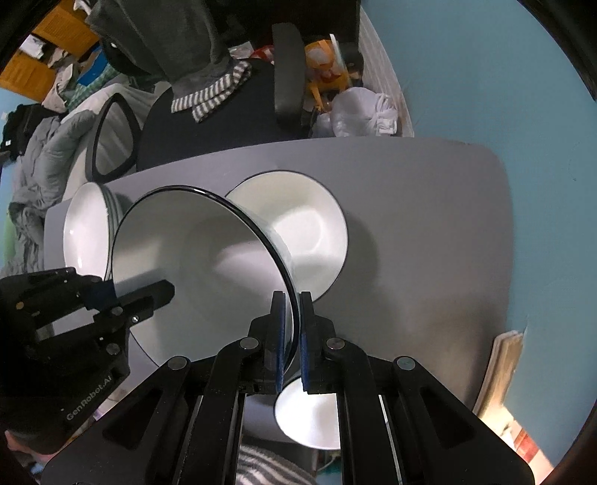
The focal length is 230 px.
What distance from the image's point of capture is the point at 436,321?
0.201 m

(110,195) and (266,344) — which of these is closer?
(266,344)

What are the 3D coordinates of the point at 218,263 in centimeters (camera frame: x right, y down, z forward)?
(-4.6, 1.3, 14.3)

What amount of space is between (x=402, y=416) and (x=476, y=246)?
0.755ft

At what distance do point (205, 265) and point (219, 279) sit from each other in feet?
0.044

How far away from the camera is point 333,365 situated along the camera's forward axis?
2.88 inches

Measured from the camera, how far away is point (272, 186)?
0.188m

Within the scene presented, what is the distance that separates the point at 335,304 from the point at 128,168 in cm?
66.7

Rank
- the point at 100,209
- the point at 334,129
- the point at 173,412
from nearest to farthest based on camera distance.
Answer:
the point at 173,412 → the point at 100,209 → the point at 334,129

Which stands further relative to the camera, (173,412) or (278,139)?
(278,139)

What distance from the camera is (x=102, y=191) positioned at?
227mm

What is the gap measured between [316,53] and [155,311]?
31.90 inches

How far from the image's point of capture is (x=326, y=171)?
0.738 ft

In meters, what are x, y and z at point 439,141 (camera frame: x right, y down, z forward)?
(0.169, -0.114, 0.200)

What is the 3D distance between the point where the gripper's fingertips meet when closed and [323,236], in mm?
101

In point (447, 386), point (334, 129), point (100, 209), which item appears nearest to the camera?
point (447, 386)

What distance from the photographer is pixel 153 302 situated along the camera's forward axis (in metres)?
0.118

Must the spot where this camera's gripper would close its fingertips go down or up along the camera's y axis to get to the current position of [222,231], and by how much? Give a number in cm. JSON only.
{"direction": "up", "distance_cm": 4.4}

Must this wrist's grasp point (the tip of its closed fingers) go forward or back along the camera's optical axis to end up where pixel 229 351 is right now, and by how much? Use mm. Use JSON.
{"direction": "back", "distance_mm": 55}

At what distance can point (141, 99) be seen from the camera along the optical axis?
0.862 metres

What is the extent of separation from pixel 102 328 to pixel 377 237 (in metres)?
0.229

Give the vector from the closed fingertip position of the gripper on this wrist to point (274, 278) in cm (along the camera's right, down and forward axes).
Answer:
(-1.0, -1.6, 0.5)

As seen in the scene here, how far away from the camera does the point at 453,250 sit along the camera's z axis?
199mm

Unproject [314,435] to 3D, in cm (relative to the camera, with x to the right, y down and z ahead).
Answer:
(2.6, 19.6, 17.3)

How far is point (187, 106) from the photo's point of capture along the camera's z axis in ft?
1.630

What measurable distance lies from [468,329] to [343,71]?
0.754m
